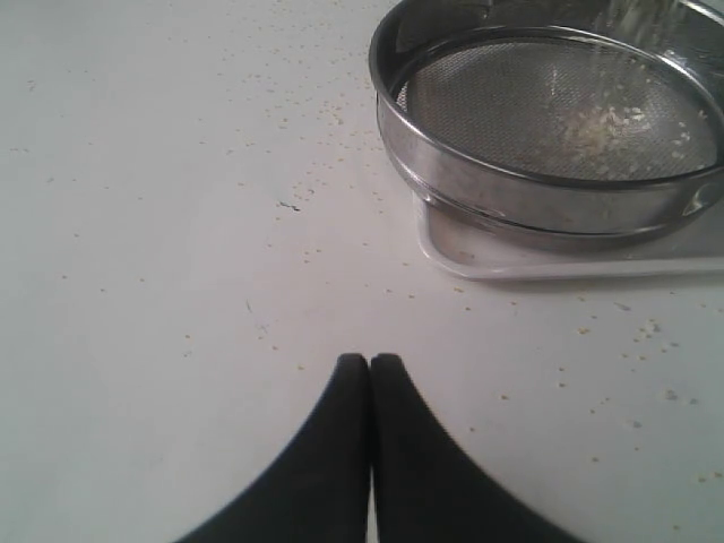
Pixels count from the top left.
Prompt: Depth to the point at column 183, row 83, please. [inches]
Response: 16.4 in or so.

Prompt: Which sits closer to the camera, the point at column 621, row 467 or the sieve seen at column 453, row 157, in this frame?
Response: The point at column 621, row 467, it seems.

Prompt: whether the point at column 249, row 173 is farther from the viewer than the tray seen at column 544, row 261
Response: Yes

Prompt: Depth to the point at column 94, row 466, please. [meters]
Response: About 0.226 m from the camera.

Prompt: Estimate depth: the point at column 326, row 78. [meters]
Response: It's about 0.402 m away.

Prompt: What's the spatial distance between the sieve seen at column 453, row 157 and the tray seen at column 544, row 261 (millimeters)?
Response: Looks like 73 mm.

